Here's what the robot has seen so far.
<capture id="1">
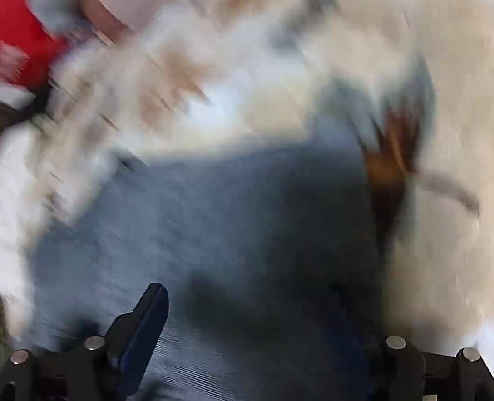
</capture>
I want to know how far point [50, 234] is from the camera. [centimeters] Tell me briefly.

About 26.6 cm from the camera.

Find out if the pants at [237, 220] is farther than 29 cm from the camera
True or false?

False

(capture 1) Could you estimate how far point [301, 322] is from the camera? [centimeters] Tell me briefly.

About 11.6 cm.

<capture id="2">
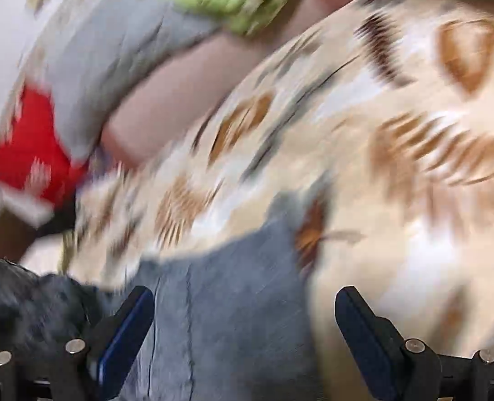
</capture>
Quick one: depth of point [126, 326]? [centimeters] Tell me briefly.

8.0 cm.

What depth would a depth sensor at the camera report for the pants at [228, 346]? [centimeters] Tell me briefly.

I'd estimate 20.6 cm.

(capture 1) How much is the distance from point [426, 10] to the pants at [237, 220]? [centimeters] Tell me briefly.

I get 16.5 cm.

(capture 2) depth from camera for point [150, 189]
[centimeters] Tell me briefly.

55.7 cm, roughly.

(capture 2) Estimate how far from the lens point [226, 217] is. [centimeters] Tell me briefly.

The camera is 32.2 cm from point [226, 217].

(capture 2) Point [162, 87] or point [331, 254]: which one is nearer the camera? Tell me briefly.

Going with point [331, 254].

